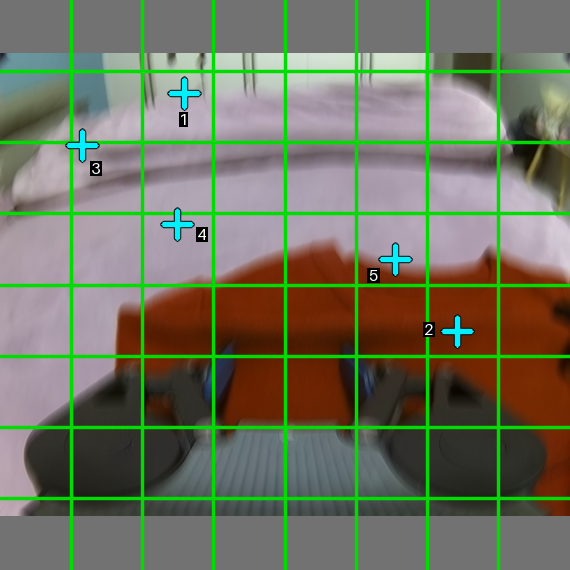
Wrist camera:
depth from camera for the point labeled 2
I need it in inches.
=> approximately 5.7 inches
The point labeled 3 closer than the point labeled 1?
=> yes
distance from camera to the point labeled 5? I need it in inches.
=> approximately 9.4 inches
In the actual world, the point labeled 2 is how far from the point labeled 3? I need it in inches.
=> approximately 34.1 inches
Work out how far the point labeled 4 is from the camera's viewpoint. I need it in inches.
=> approximately 12.1 inches
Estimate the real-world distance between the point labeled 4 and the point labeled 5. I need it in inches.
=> approximately 10.0 inches
